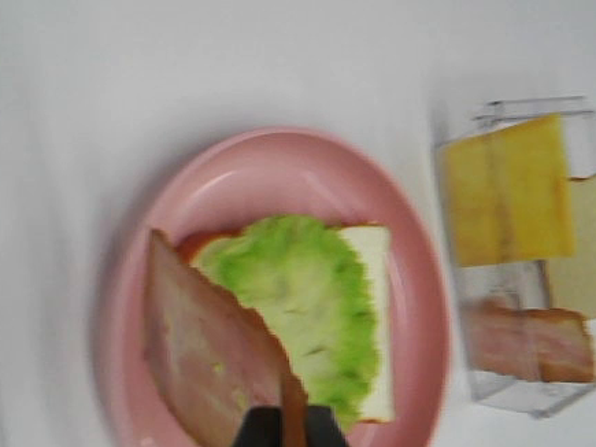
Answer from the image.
Sweeping upward from the bottom border of the picture, would the yellow cheese square be reached after the bacon strip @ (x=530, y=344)?
Yes.
In a list sorted by increasing x-coordinate, would an object exactly at the image centre come before or after the bacon strip?
Before.
